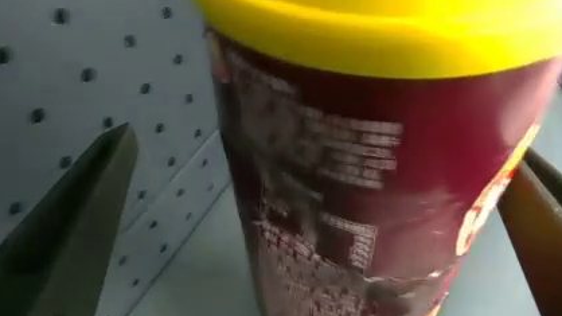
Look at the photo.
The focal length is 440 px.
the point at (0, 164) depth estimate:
14.8cm.
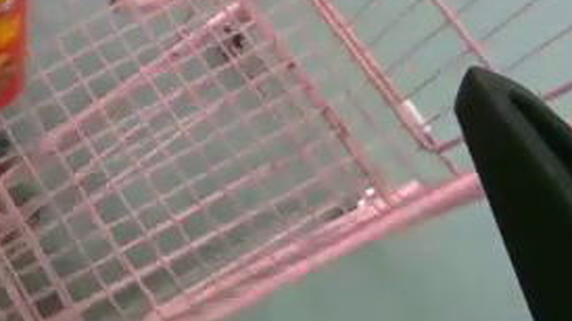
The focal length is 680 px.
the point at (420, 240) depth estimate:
116.4cm.
